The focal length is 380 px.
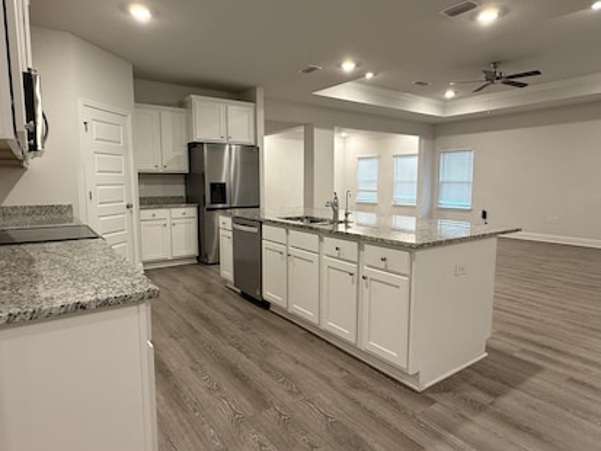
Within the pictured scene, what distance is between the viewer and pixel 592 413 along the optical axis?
2075mm

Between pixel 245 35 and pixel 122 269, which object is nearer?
pixel 122 269

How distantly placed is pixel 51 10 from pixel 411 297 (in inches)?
142

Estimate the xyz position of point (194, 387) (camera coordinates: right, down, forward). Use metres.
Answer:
(-0.64, 0.98, 2.35)

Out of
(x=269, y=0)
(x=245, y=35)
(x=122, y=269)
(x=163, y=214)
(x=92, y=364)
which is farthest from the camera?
(x=163, y=214)

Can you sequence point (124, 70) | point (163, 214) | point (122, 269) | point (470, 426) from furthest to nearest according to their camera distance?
point (163, 214) → point (124, 70) → point (470, 426) → point (122, 269)

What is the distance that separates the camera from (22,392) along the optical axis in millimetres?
1086

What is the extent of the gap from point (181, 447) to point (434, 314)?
1.56 metres

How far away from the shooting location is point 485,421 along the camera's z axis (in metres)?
2.02

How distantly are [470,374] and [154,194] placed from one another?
190 inches

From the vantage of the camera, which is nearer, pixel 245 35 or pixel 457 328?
pixel 457 328

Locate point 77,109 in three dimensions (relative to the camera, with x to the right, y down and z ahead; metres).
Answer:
(-2.20, -1.15, 3.82)

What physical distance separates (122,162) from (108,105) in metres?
0.64

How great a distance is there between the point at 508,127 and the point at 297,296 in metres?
6.89

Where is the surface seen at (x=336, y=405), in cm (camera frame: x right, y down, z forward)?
(21, 101, 216)

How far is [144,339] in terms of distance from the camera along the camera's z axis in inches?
49.3

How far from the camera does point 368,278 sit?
2.51 m

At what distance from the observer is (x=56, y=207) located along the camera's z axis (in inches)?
141

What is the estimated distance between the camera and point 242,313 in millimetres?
3613

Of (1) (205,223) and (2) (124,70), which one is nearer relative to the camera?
(2) (124,70)

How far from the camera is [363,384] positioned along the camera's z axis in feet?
7.84

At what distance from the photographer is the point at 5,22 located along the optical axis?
1.02m

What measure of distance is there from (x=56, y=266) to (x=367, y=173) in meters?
10.1
